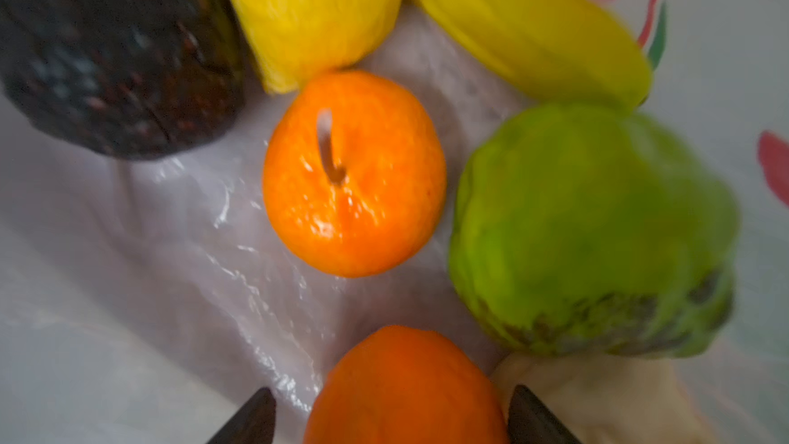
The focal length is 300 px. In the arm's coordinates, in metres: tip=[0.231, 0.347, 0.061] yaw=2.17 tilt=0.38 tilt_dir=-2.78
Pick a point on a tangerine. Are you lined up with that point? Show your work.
Tangerine: at (405, 421)
Where the gripper would land: (389, 401)
Error right in the picture ≈ 0.003 m
Error up in the picture ≈ 0.004 m
Picture right, in the arm's axes = (cos(yaw), sin(yaw)) = (cos(2.17), sin(2.17)) = (-0.564, 0.826)
Picture up, in the arm's axes = (-sin(yaw), cos(yaw)) = (-0.826, -0.564)
Move = error right × picture right + error up × picture up = 0.003 × (-0.564, 0.826) + 0.004 × (-0.826, -0.564) = (-0.005, 0.000) m
New position = tip + move = (0.231, 0.347) + (-0.005, 0.000) = (0.226, 0.347) m
Length of the move = √((-0.005)² + 0.000²) = 0.005 m
Lined up (within 0.02 m)? 0.005 < 0.02, so yes
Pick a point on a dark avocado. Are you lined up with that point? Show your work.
Dark avocado: at (108, 57)
Where the gripper would land: (389, 401)
Error right in the picture ≈ -0.061 m
Error up in the picture ≈ 0.088 m
Picture right, in the arm's axes = (cos(yaw), sin(yaw)) = (cos(2.17), sin(2.17)) = (-0.564, 0.826)
Picture up, in the arm's axes = (-sin(yaw), cos(yaw)) = (-0.826, -0.564)
Move = error right × picture right + error up × picture up = -0.061 × (-0.564, 0.826) + 0.088 × (-0.826, -0.564) = (-0.038, -0.100) m
New position = tip + move = (0.231, 0.347) + (-0.038, -0.100) = (0.193, 0.247) m
Length of the move = √((-0.038)² + (-0.100)²) = 0.107 m
Lined up (within 0.02 m)? 0.107 ≥ 0.02, so no
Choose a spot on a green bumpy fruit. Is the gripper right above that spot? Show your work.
Green bumpy fruit: at (589, 229)
Where the gripper would land: (389, 401)
Error right in the picture ≈ 0.043 m
Error up in the picture ≈ 0.053 m
Picture right, in the arm's axes = (cos(yaw), sin(yaw)) = (cos(2.17), sin(2.17)) = (-0.564, 0.826)
Picture up, in the arm's axes = (-sin(yaw), cos(yaw)) = (-0.826, -0.564)
Move = error right × picture right + error up × picture up = 0.043 × (-0.564, 0.826) + 0.053 × (-0.826, -0.564) = (-0.068, 0.006) m
New position = tip + move = (0.231, 0.347) + (-0.068, 0.006) = (0.163, 0.353) m
Length of the move = √((-0.068)² + 0.006²) = 0.068 m
Lined up (within 0.02 m)? 0.068 ≥ 0.02, so no
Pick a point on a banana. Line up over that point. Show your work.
Banana: at (529, 32)
Where the gripper would land: (389, 401)
Error right in the picture ≈ 0.048 m
Error up in the picture ≈ 0.110 m
Picture right, in the arm's axes = (cos(yaw), sin(yaw)) = (cos(2.17), sin(2.17)) = (-0.564, 0.826)
Picture up, in the arm's axes = (-sin(yaw), cos(yaw)) = (-0.826, -0.564)
Move = error right × picture right + error up × picture up = 0.048 × (-0.564, 0.826) + 0.110 × (-0.826, -0.564) = (-0.118, -0.022) m
New position = tip + move = (0.231, 0.347) + (-0.118, -0.022) = (0.113, 0.325) m
Length of the move = √((-0.118)² + (-0.022)²) = 0.120 m
Lined up before the move (within 0.02 m)? 0.120 ≥ 0.02, so no
